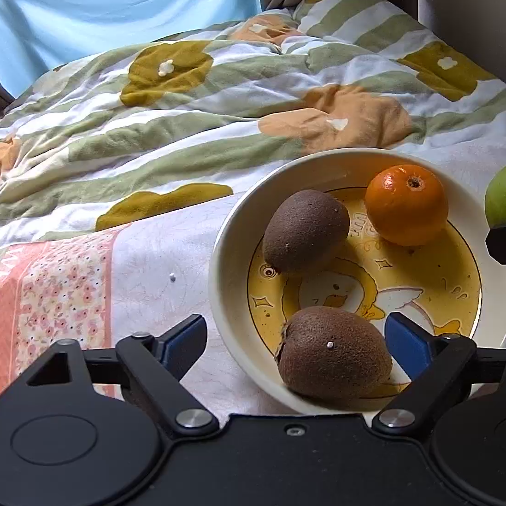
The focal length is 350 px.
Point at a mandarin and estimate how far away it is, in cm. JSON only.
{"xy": [407, 205], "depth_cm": 20.5}
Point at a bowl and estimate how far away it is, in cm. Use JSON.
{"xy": [227, 244], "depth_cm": 21.6}
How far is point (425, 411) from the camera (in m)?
0.06
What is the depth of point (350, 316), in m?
0.17
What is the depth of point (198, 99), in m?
0.67
